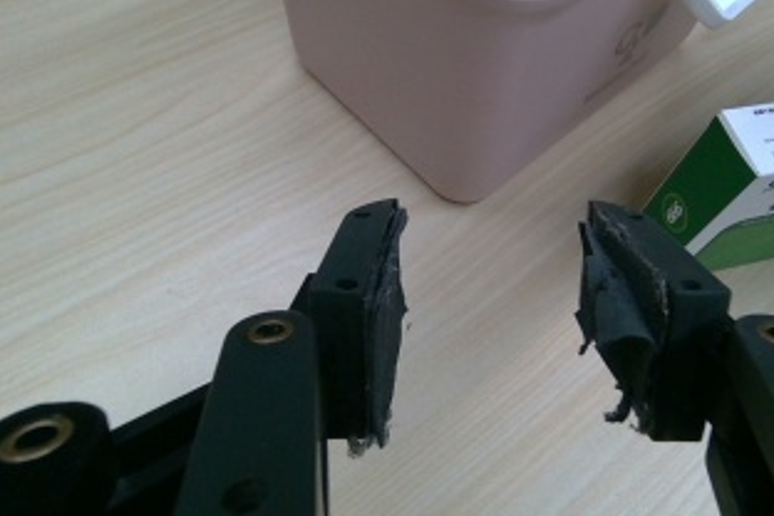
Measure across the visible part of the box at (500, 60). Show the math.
Physical span ≈ 19.2 cm
Endpoints: (301, 60), (653, 60)
Span in pixels = 653 − 301 = 352 px
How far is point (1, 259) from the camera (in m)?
0.23
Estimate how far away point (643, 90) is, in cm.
32.1
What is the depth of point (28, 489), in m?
0.05
